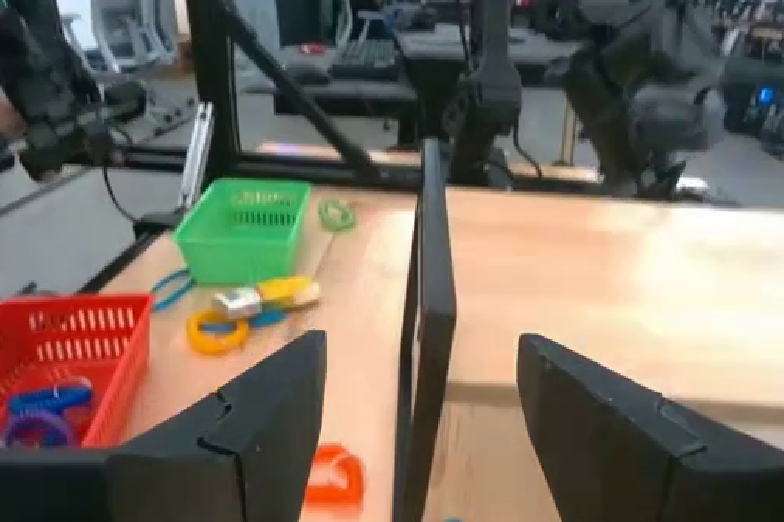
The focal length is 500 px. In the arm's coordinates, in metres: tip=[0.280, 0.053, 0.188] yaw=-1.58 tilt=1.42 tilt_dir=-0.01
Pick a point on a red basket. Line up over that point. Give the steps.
Red basket: at (42, 341)
Going straight down, the gripper lands at: (413, 520)
Error right in the image ≈ -0.267 m
Error up in the image ≈ 0.217 m
Image right, in the arm's axes = (cos(yaw), sin(yaw)) = (cos(-1.58), sin(-1.58)) = (-0.009, -1.000)
Image up, in the arm's axes = (-sin(yaw), cos(yaw)) = (1.000, -0.009)
Move = error right · image right + error up · image up = -0.267 · (-0.009, -1.000) + 0.217 · (1.000, -0.009) = (0.219, 0.265) m
New position = tip + move = (0.280, 0.053) + (0.219, 0.265) = (0.499, 0.318) m
Distance to move = √(0.219² + 0.265²) = 0.344 m
Already lined up (within 0.02 m)? 0.344 ≥ 0.02, so no
